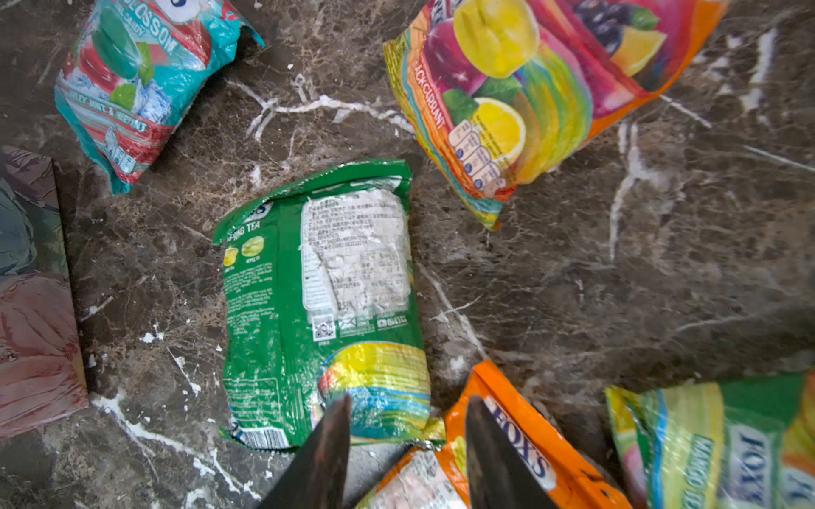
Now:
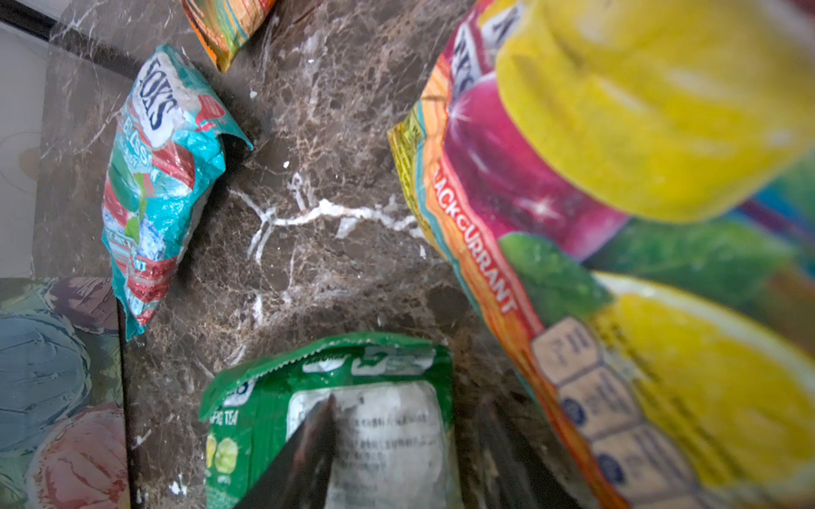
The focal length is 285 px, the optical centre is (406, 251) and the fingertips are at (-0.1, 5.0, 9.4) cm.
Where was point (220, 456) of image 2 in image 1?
[246, 249]
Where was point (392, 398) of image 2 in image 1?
[376, 194]
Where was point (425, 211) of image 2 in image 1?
[406, 86]
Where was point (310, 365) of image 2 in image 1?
[318, 190]
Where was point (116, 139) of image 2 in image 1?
[106, 6]
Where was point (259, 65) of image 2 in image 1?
out of view
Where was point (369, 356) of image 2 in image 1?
[361, 179]
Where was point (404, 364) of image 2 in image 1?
[383, 183]
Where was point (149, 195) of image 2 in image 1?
[159, 63]
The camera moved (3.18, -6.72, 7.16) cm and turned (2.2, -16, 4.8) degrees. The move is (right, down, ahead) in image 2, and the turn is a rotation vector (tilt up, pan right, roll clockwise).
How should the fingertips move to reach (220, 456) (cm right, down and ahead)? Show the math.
Same point in image 1: (246, 249)
Lens distortion: small
Without the rotation = (246, 249) rotated by (-2.2, 16, -4.8) degrees = (339, 269)
Shift in y = 269 - 456 = -187 px
Pixels from centre = 269 - 251 = 18 px
Depth = (focal length * move down - pixels from centre * move ahead) / shift = (285 * (-6.72) - 18 * 7.16) / (-187) = (-1915.2 - 128.88) / (-187) = -2044.08 / (-187) = 10.9 cm
Right of the camera: about -7.1 cm
Down from the camera: about 7.3 cm
From the fingertips = (right, down, depth) - fingertips = (-7.1, 7.3, 10.9) - (-0.1, 5.0, 9.4) = (-7.0, 2.3, 1.5) cm
Is that point where the fingertips would close? no
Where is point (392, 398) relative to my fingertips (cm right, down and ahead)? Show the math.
Same point in image 1: (376, 194)
Lens distortion: small
Without the rotation = (376, 194) rotated by (-2.2, 16, -4.8) degrees = (452, 204)
Shift in y = 204 - 398 = -194 px
Pixels from centre = 204 - 251 = -47 px
Depth = (focal length * move down - pixels from centre * move ahead) / shift = (285 * (-6.72) - (-47) * 7.16) / (-194) = (-1915.2 - (-336.52)) / (-194) = -1578.68 / (-194) = 8.1 cm
Right of the camera: about -0.4 cm
Down from the camera: about 3.9 cm
From the fingertips = (right, down, depth) - fingertips = (-0.4, 3.9, 8.1) - (-0.1, 5.0, 9.4) = (-0.3, -1.1, -1.3) cm
Is that point where the fingertips would close? maybe
